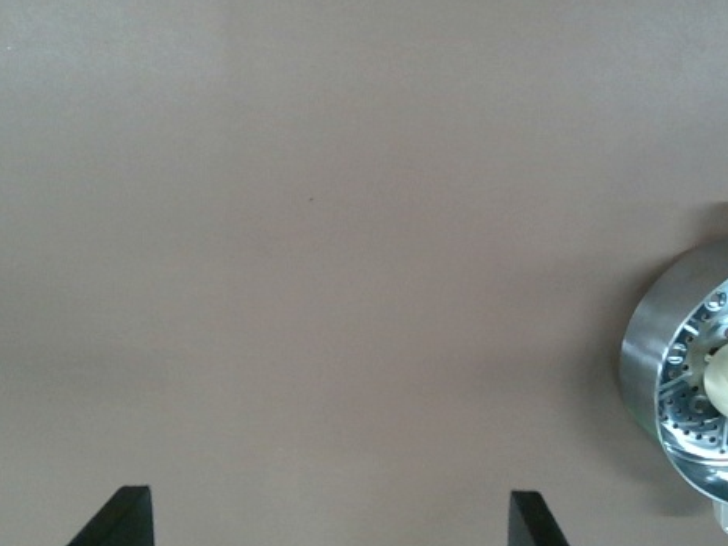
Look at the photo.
Query: Range to the spot at <312, 130>?
Result: 520 millimeters
Query: Range to the spot at <395, 263>?
Result: 547 millimeters
Query: Range to the spot at <533, 287>?
Result: 552 millimeters
Query: Range to the spot at <493, 140>?
Result: 522 millimeters
Query: Range to the spot at <594, 163>?
Result: 526 millimeters
